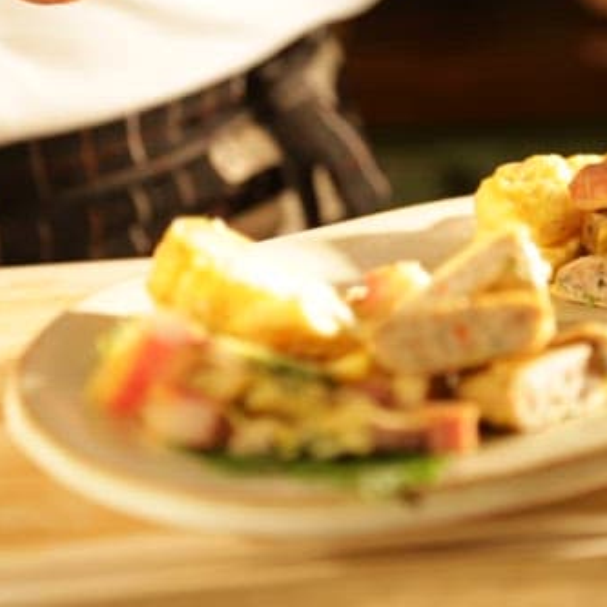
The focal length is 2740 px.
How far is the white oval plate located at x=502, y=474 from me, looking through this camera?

It's roughly 83.1 centimetres from the lens.

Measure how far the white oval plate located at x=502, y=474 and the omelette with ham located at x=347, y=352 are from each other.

Approximately 8.2 centimetres.

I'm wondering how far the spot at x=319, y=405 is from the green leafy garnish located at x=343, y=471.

Roughly 2.7 centimetres.

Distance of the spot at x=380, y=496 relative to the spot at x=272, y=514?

approx 3.3 centimetres

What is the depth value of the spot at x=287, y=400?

Estimated at 84.5 centimetres.

